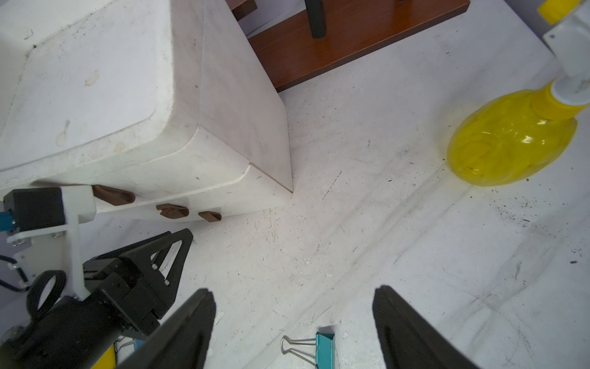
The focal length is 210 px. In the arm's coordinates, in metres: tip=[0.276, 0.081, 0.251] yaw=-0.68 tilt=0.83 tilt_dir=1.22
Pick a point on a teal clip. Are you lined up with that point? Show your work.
Teal clip: at (324, 350)
Going straight down, the gripper lands at: (344, 266)
Error right in the picture: about -0.031 m
Error up in the picture: about -0.098 m
Picture right, in the arm's axes = (cos(yaw), sin(yaw)) = (cos(-0.68), sin(-0.68)) = (0.778, -0.629)
Picture up, in the arm's axes = (-sin(yaw), cos(yaw)) = (0.629, 0.778)
Move = error right * picture right + error up * picture up = -0.031 * (0.778, -0.629) + (-0.098) * (0.629, 0.778) = (-0.086, -0.057) m
Target = tip + move = (0.276, 0.081) + (-0.086, -0.057) = (0.190, 0.024) m
Distance to move = sqrt((-0.086)^2 + (-0.057)^2) = 0.103 m
Lined up (within 0.02 m)? 0.103 >= 0.02, so no
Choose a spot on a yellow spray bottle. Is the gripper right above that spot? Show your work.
Yellow spray bottle: at (511, 140)
Going straight down, the gripper lands at: (344, 266)
Error right in the picture: about 0.180 m
Error up in the picture: about 0.120 m
Picture right, in the arm's axes = (cos(yaw), sin(yaw)) = (cos(-0.68), sin(-0.68)) = (0.778, -0.629)
Picture up, in the arm's axes = (-sin(yaw), cos(yaw)) = (0.629, 0.778)
Move = error right * picture right + error up * picture up = 0.180 * (0.778, -0.629) + 0.120 * (0.629, 0.778) = (0.216, -0.020) m
Target = tip + move = (0.276, 0.081) + (0.216, -0.020) = (0.492, 0.061) m
Distance to move = sqrt(0.216^2 + (-0.020)^2) = 0.217 m
Lined up (within 0.02 m)? 0.217 >= 0.02, so no
